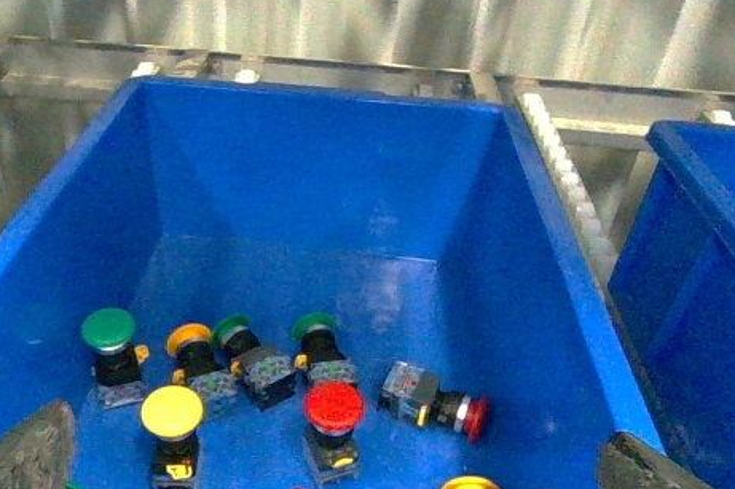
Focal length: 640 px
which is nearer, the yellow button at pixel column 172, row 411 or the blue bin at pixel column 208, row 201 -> the yellow button
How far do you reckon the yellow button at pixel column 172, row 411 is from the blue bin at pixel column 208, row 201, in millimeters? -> 311 mm
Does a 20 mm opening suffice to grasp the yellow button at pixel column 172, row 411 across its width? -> no
